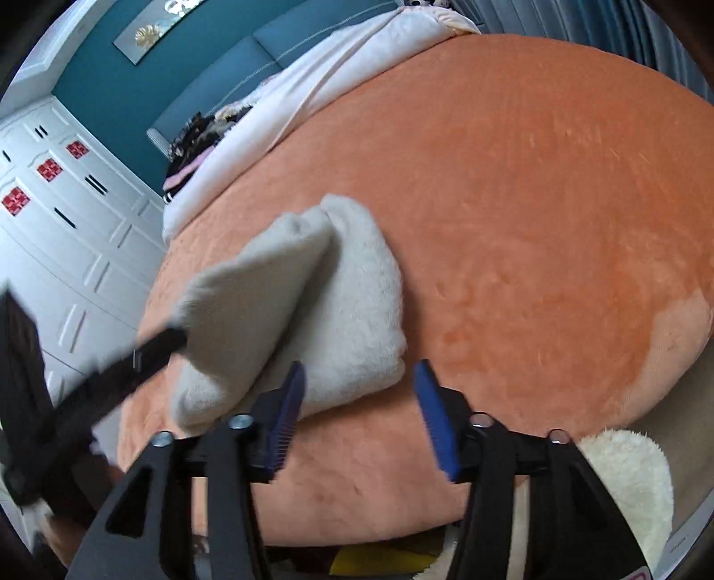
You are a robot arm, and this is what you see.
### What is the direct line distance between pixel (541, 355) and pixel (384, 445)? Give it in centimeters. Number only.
12.7

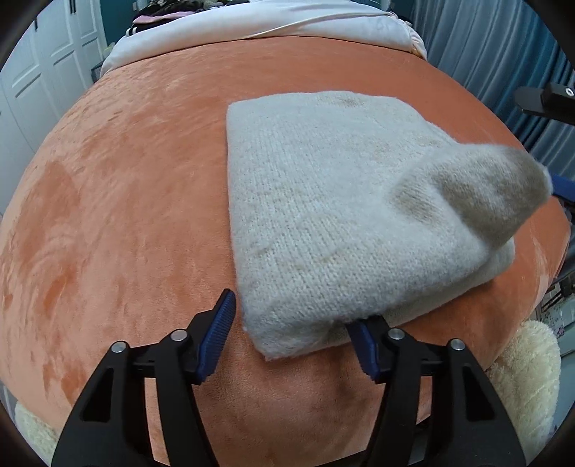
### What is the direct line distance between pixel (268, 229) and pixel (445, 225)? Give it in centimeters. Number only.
9.2

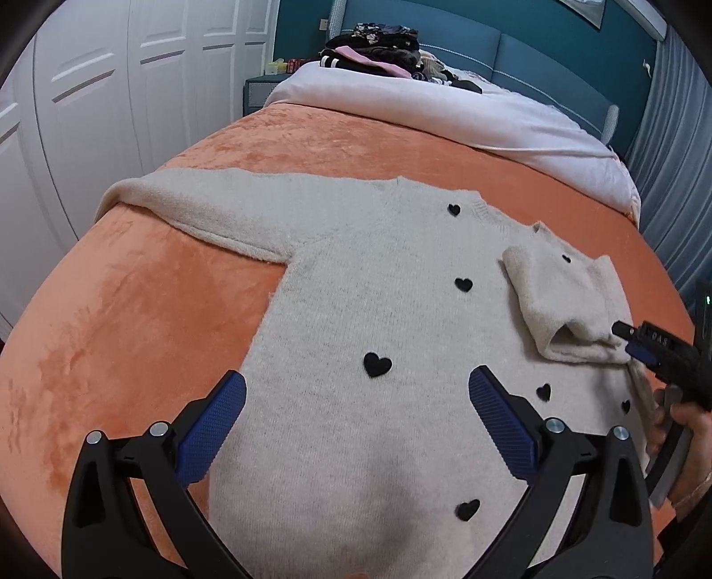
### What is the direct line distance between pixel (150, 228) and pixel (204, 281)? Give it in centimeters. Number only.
12.5

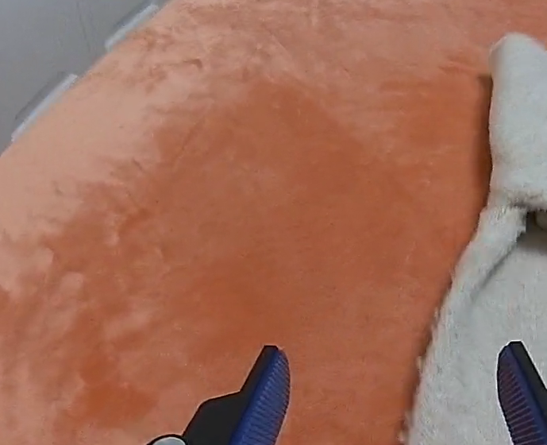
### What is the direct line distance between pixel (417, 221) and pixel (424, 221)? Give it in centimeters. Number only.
0.4

